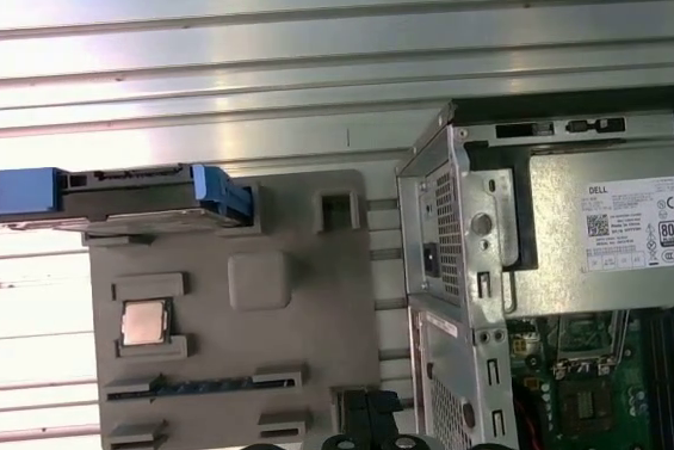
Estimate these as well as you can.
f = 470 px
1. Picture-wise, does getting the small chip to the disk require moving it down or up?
up
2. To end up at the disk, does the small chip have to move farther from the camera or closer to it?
closer
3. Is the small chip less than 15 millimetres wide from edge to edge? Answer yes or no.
no
